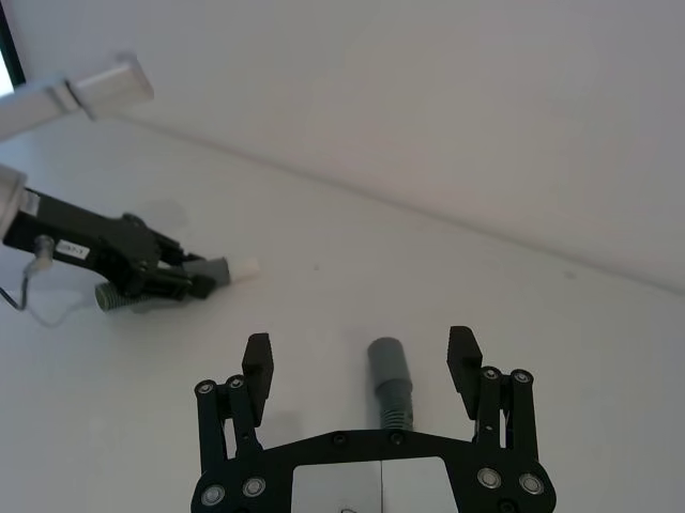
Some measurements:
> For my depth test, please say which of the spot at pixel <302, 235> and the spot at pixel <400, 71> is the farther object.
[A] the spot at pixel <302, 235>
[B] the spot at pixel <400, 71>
A
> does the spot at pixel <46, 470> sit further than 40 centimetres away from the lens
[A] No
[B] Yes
A
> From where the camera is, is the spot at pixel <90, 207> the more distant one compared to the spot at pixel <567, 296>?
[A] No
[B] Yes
B
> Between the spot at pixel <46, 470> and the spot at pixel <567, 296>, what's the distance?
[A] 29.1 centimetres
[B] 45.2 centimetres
B
